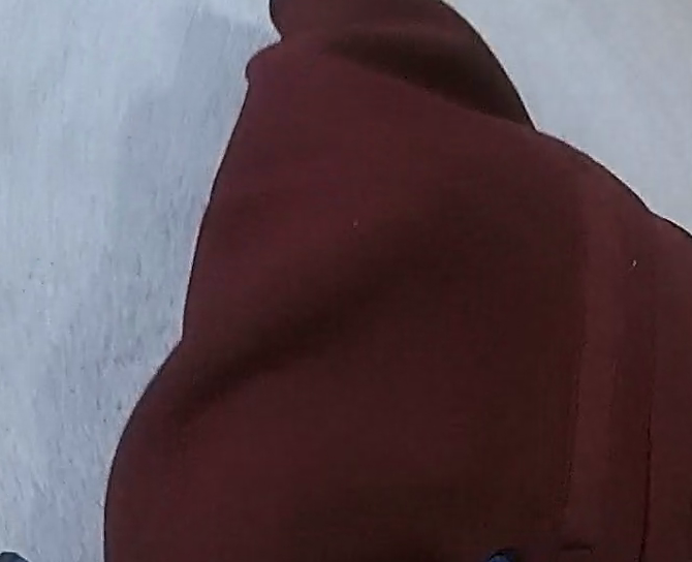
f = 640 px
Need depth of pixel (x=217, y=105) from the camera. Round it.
Approx. 20 cm.
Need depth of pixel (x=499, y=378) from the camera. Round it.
Approx. 16 cm.
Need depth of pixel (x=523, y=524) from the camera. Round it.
Approx. 15 cm.
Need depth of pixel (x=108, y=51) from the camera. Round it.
Approx. 18 cm.
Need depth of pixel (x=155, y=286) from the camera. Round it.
Approx. 16 cm.
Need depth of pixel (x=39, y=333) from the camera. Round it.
Approx. 14 cm.
